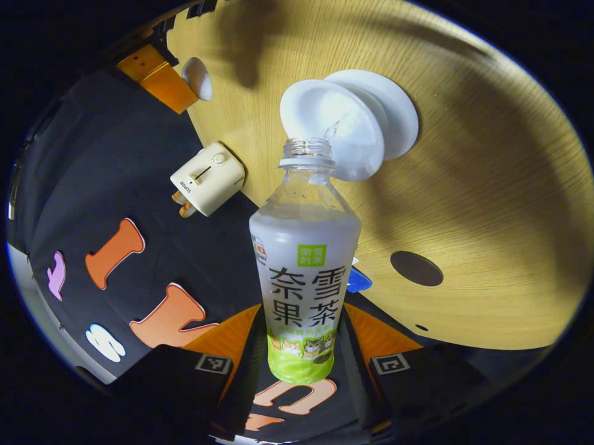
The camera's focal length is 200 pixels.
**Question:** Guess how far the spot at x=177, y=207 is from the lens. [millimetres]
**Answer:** Estimated at 459 mm.

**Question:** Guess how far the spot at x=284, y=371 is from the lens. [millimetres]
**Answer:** Estimated at 96 mm.

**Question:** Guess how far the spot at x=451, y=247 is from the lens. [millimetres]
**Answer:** Estimated at 151 mm.

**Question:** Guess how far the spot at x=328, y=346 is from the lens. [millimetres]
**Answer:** Estimated at 96 mm.

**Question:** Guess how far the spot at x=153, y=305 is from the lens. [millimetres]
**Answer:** Estimated at 352 mm.

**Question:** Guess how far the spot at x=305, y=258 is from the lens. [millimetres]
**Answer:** Estimated at 75 mm.

